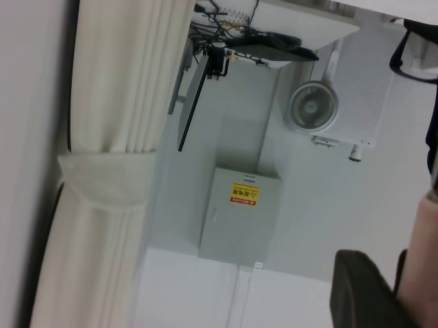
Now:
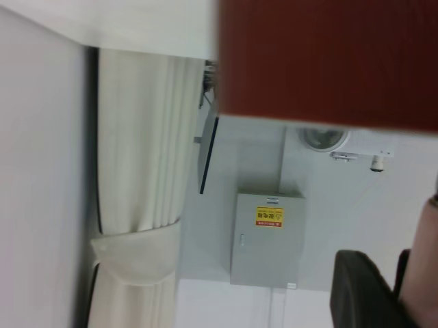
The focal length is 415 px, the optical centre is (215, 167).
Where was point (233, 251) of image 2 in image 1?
[204, 226]
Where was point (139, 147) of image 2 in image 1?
[119, 59]
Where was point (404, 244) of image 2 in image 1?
[372, 235]
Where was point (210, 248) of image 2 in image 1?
[181, 220]
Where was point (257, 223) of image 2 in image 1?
[232, 199]
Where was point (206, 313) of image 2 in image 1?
[170, 284]
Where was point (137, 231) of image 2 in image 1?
[108, 152]
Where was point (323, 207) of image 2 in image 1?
[298, 191]
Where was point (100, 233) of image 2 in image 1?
[69, 150]
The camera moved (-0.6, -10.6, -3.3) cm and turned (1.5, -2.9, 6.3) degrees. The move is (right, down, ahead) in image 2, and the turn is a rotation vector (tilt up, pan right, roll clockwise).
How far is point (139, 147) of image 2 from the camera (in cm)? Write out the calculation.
Match in image 1: (119, 59)
Lens distortion: small
With the camera's turn undone = (119, 59) rotated by (-1.5, 2.9, -6.3) degrees = (131, 81)
Disparity in y = 81 - 147 = -66 px
Pixels from centre = 81 - 167 = -86 px
Depth = (focal length * move down - pixels from centre * move ahead) / disparity = (415 * (-10.6) - (-86) * (-3.3)) / (-66) = (-4399 - 283.8) / (-66) = -4682.8 / (-66) = 71.0 cm
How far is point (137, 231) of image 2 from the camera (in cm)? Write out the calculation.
Match in image 1: (108, 152)
Lens distortion: small
With the camera's turn undone = (108, 152) rotated by (-1.5, 2.9, -6.3) degrees = (130, 174)
Disparity in y = 174 - 231 = -57 px
Pixels from centre = 174 - 167 = 7 px
Depth = (focal length * move down - pixels from centre * move ahead) / disparity = (415 * (-10.6) - 7 * (-3.3)) / (-57) = (-4399 - (-23.1)) / (-57) = -4375.9 / (-57) = 76.8 cm
